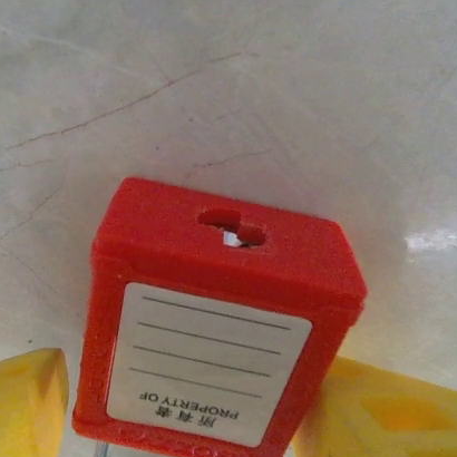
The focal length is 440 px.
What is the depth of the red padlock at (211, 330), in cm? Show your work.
Actual span ≈ 3.8 cm
Edges: (90, 304), (333, 357)
Span in pixels = √((333 - 90)² + (357 - 304)²) = 249 px
Depth = focal length · actual span / span in pixels = 440 · 3.8 / 249 = 6.7 cm
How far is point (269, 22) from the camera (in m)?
0.062
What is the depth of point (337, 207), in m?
0.075
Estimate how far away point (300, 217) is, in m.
0.075
